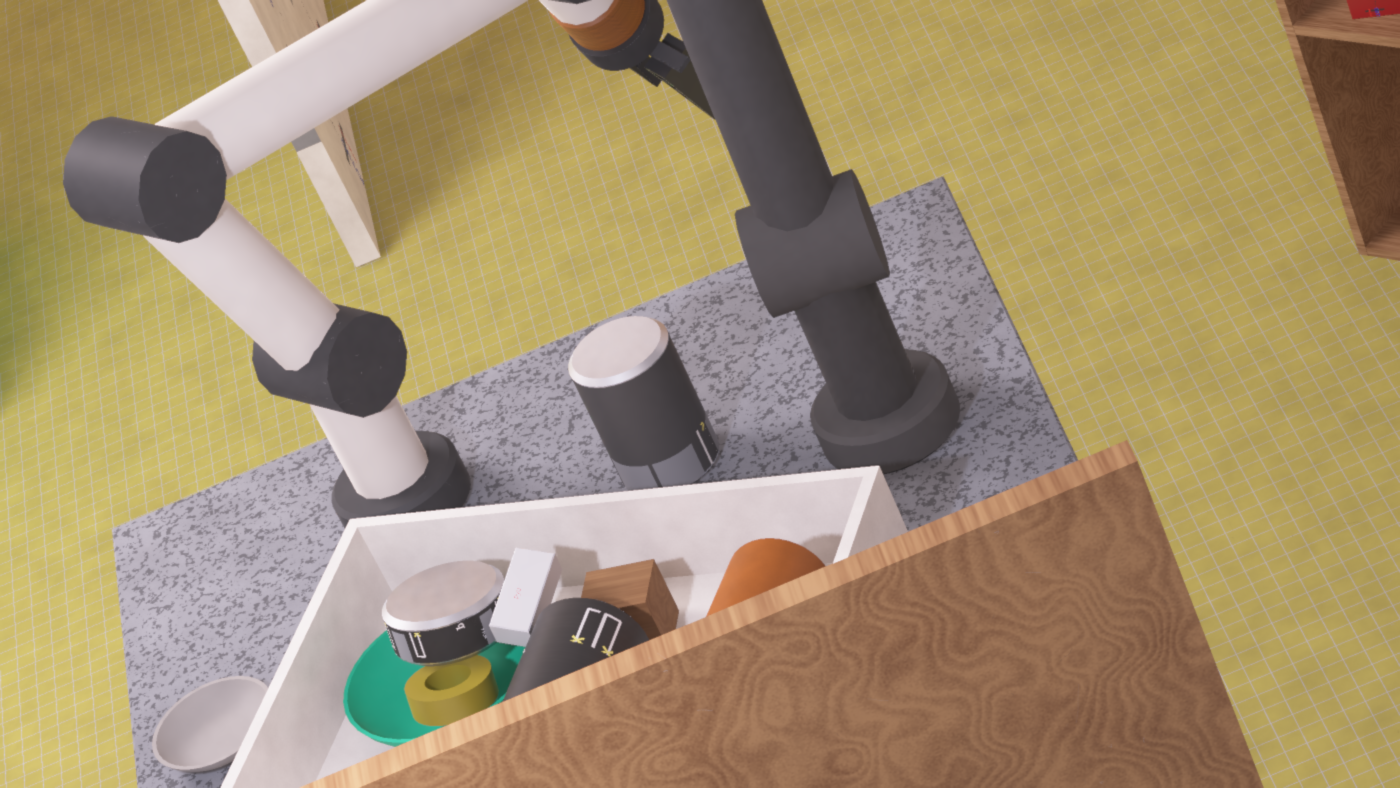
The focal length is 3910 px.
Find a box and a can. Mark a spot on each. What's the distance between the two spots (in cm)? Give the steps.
Box: at (524, 595), depth ≈ 257.5 cm
Can: at (643, 404), depth ≈ 268.2 cm
Gap across the image ≈ 14.7 cm
Depth gap = 268.2 − 257.5 = 10.7 cm
Distance = √(gap across the image² + depth gap²) = √(14.7² + 10.7²) = 18.2 cm
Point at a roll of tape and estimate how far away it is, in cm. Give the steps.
Position in the image: (451, 691)
Edge pixels: (409, 703), (494, 677)
Apparent size = √((494 − 409)² + (703 − 677)²) = 89 px
Real size ≈ 5.8 cm
Depth = focal length × real size ÷ apparent size = 3910 × 5.8 ÷ 89 = 254.8 cm
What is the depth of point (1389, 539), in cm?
381.5
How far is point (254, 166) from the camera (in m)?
5.197
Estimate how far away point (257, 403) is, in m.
4.742
